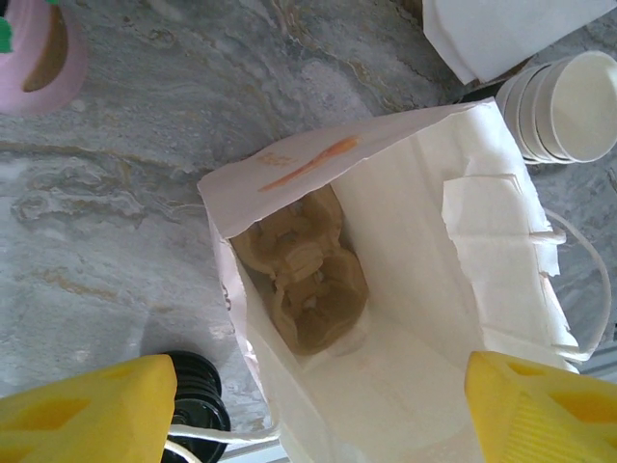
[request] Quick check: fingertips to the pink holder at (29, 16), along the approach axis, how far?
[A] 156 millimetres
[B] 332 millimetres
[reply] [A] 156 millimetres
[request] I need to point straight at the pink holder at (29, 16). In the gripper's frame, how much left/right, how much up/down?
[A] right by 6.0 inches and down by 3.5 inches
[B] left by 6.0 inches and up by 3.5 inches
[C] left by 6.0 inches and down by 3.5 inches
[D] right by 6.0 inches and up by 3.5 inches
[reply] [B] left by 6.0 inches and up by 3.5 inches
